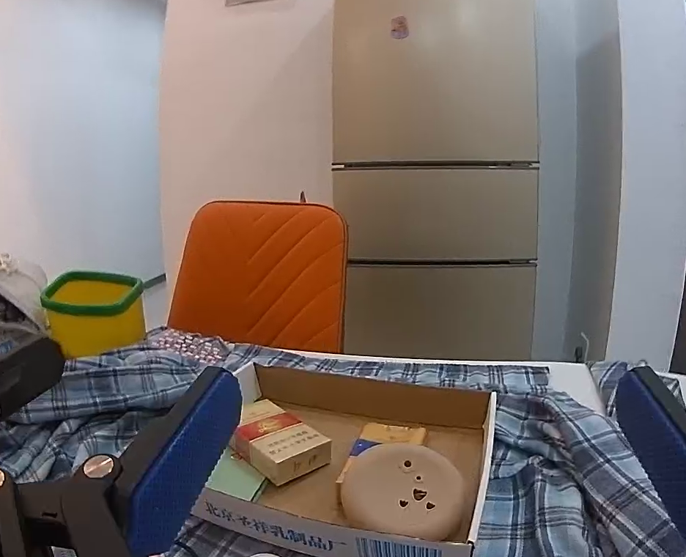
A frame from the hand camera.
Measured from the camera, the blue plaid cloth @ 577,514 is 9.2 inches away.
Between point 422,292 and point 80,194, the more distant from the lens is point 80,194.
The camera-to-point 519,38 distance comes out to 36.6 inches.
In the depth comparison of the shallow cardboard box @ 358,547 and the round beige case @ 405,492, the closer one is the shallow cardboard box.
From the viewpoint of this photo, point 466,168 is 40.9 inches away.
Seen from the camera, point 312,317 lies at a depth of 25.0 inches.
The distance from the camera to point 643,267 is 41.5 inches.
